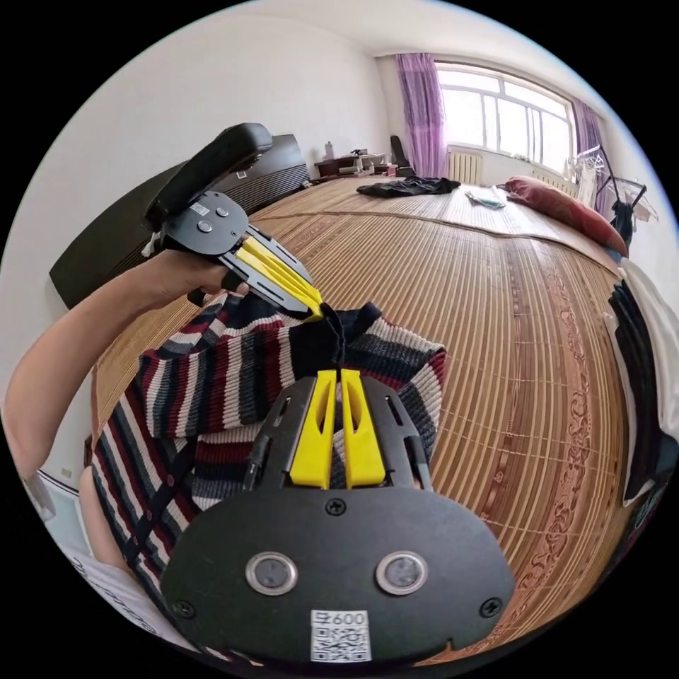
Depth estimate for the surface at (458, 313), please.
A. 19.6 centimetres
B. 29.3 centimetres
C. 43.7 centimetres
D. 13.1 centimetres
=> B.
If I'm looking through this camera, how far away is the surface at (374, 361)?
A. 53.6 centimetres
B. 26.4 centimetres
C. 13.0 centimetres
=> B.
How far is the surface at (327, 228) from where the picture was taken?
A. 60.0 centimetres
B. 32.7 centimetres
=> A.
